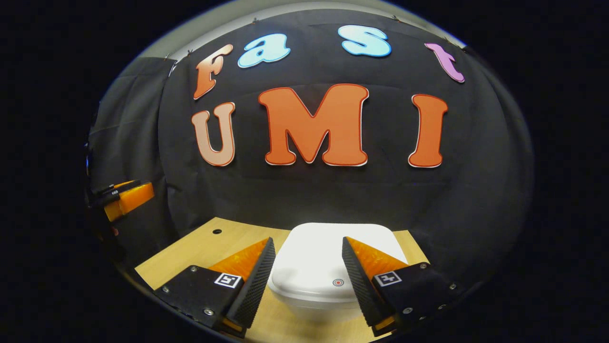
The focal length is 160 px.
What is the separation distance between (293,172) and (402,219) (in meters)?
0.457

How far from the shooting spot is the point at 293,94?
38.5 centimetres

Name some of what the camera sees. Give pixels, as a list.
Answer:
- white bin (316, 271)

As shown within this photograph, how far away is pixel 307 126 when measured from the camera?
0.426m

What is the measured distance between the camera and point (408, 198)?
0.459 m

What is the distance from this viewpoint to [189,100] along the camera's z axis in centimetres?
46.0

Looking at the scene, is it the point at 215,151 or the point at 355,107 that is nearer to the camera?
the point at 355,107

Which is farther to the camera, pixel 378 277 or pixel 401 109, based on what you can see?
pixel 401 109

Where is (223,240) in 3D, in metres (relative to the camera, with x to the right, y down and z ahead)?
(-0.334, 0.260, 0.570)

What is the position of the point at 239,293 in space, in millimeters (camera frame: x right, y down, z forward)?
(-35, 67, 60)

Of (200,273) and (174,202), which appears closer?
(200,273)

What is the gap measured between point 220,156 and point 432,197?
2.722 feet

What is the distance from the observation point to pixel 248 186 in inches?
22.89

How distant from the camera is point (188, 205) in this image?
27.92 inches

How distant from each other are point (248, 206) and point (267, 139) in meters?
0.327

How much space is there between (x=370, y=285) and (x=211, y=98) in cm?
70.5

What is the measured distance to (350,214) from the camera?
1.753 feet

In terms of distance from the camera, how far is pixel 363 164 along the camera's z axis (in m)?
0.441
